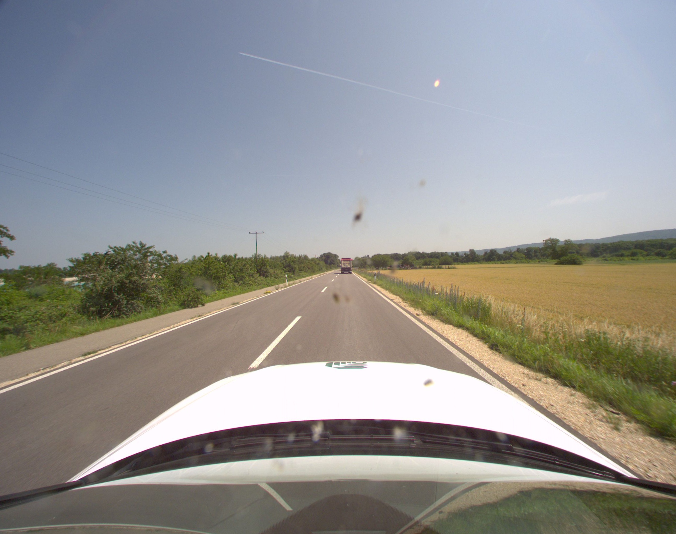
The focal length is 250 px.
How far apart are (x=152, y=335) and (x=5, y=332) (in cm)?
418

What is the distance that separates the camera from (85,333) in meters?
7.96

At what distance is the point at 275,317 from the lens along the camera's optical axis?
26.4ft

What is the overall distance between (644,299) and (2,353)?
24.6 m

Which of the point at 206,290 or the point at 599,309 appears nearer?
the point at 599,309

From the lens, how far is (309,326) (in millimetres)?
6664

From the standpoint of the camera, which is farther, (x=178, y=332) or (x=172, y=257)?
(x=172, y=257)

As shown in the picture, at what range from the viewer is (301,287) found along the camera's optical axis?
21.1 metres

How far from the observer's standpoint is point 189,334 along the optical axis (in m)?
6.38

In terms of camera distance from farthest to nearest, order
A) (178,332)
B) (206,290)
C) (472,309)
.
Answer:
(206,290) → (472,309) → (178,332)

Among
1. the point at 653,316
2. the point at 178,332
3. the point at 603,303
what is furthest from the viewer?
the point at 603,303

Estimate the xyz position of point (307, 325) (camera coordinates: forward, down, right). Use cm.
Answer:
(670, 157, -94)

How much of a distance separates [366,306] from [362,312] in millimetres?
1396

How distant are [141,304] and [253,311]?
6.23m

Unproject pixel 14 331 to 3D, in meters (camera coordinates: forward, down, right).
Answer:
(7.19, 1.86, -9.34)

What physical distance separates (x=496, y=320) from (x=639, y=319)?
19.4 feet

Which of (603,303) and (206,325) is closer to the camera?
(206,325)

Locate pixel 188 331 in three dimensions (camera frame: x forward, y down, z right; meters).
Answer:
(6.84, 1.75, -4.17)

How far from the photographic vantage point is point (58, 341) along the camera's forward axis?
7.23 meters

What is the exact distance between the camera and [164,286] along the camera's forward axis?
47.3ft

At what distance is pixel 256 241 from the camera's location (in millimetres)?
66255

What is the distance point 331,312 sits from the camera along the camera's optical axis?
336 inches

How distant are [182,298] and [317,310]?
9.65 meters
